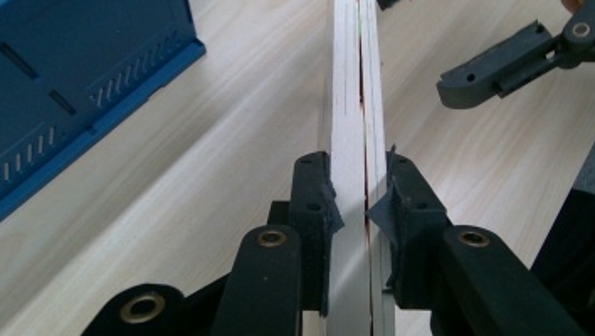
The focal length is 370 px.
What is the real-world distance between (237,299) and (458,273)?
0.126ft

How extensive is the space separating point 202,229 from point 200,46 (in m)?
0.12

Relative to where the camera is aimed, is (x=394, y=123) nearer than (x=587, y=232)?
Yes

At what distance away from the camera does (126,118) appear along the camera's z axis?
22.1cm

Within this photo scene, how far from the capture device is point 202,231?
207 mm

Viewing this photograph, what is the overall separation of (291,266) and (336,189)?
0.03 metres

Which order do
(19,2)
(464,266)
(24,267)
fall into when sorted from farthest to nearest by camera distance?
(24,267), (19,2), (464,266)

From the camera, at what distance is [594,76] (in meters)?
0.27

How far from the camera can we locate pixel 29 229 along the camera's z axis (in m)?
0.20

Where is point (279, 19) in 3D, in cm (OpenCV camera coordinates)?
(-1.2, -10.4, 25.4)

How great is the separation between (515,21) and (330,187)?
0.908ft

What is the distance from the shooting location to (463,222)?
22.4 centimetres

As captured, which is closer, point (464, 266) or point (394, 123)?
point (464, 266)

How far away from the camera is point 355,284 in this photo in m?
0.08

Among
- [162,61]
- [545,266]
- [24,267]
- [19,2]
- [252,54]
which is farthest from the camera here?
[545,266]

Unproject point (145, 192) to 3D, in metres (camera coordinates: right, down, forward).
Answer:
(-0.085, 0.014, 0.210)

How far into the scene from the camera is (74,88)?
184mm

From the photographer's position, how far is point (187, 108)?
22.8 centimetres

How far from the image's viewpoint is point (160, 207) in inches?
8.20

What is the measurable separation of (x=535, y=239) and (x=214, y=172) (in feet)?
0.68

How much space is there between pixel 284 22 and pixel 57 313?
0.22 m

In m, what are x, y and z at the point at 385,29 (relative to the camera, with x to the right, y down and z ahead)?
(0.064, -0.101, 0.261)

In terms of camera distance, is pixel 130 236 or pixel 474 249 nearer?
pixel 474 249
